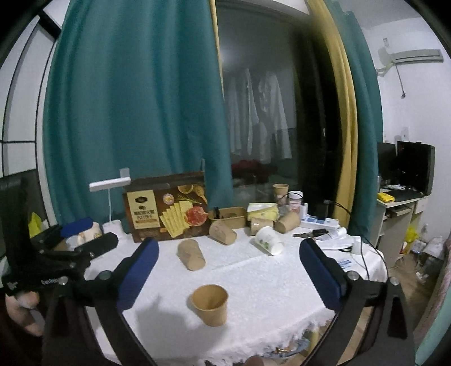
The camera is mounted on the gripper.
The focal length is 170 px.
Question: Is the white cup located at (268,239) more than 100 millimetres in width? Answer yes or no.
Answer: no

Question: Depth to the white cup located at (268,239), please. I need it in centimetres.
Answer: approximately 51.6 centimetres

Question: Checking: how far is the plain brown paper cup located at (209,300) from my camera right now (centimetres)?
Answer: approximately 31.5 centimetres

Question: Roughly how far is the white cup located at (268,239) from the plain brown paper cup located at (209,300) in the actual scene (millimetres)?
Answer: approximately 274 millimetres

